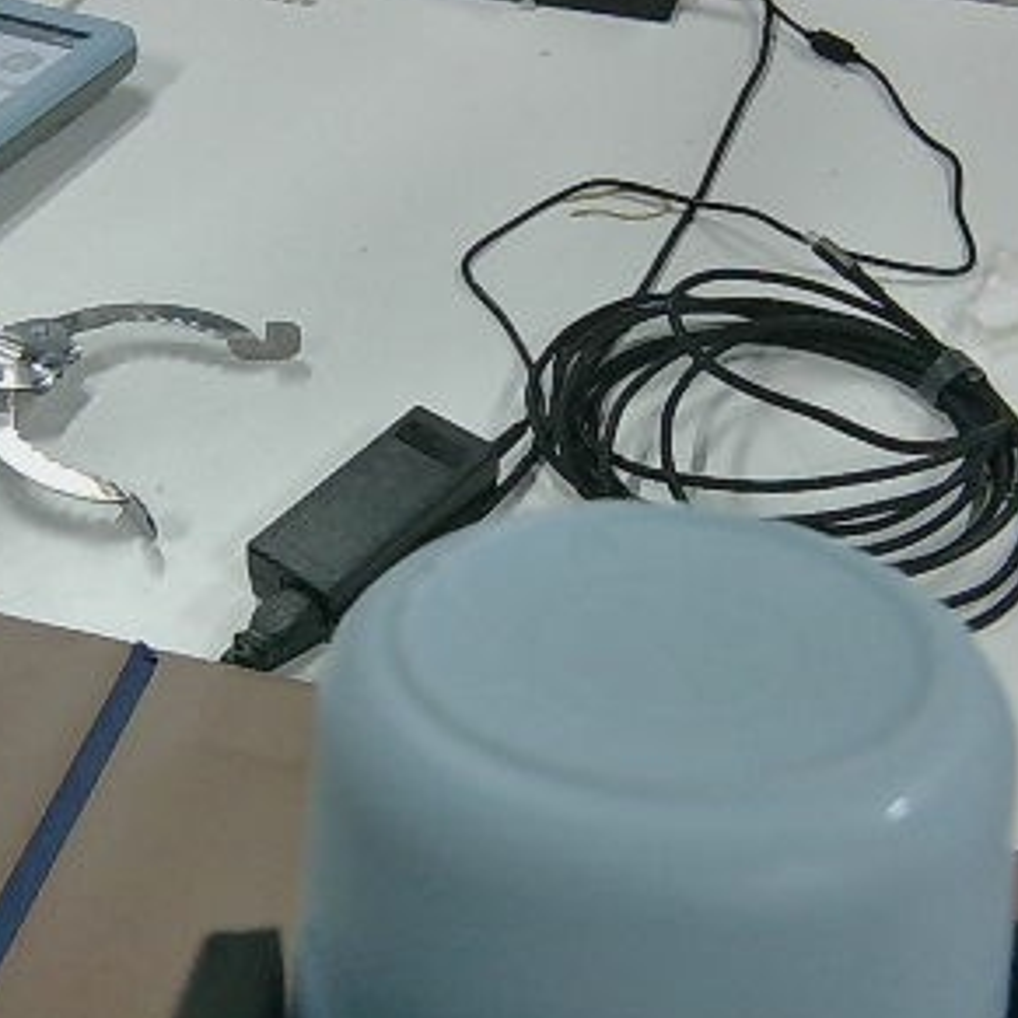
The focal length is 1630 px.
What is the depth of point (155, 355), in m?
0.755
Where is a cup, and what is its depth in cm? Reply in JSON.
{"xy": [659, 928], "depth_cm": 11.0}
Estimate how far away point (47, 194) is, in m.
0.849
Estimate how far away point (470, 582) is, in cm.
13.7
